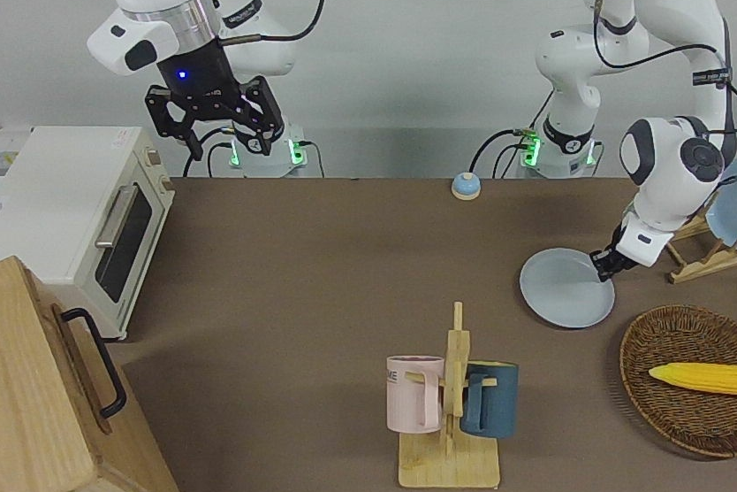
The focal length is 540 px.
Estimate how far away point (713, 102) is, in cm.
87.0
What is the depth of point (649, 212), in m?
0.864
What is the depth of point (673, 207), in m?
0.826
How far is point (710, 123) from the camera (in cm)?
86.8
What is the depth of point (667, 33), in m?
0.841
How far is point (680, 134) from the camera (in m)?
0.819
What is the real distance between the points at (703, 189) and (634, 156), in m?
0.123
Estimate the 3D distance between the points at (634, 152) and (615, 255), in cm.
20.0
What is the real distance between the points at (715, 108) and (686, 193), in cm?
18.3
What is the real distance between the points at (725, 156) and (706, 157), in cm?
11.3
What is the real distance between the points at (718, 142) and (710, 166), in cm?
11.3
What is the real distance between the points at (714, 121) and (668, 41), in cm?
14.8
